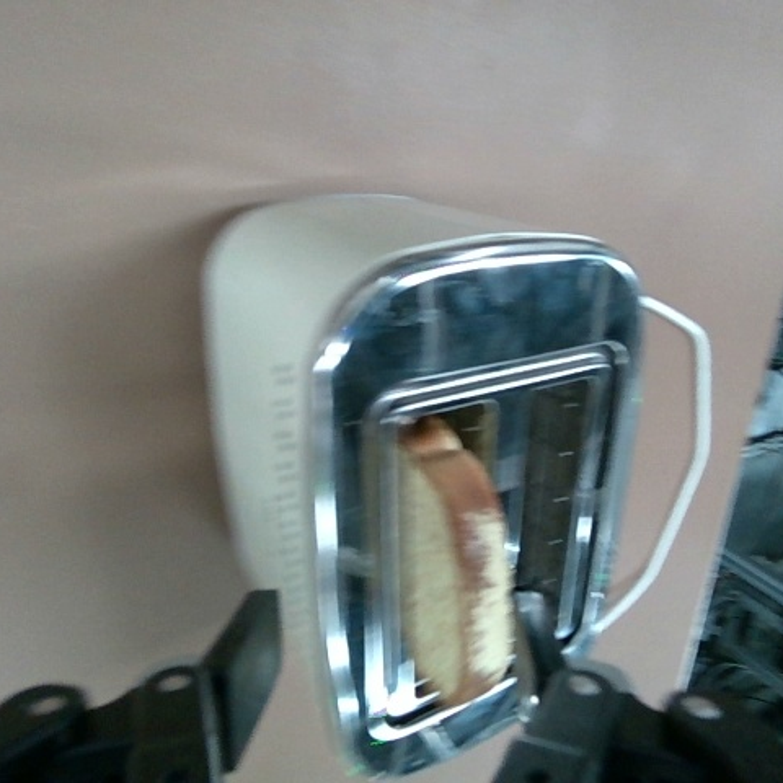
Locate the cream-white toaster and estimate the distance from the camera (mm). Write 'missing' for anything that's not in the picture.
(263, 376), 254 millimetres

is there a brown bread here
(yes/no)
yes

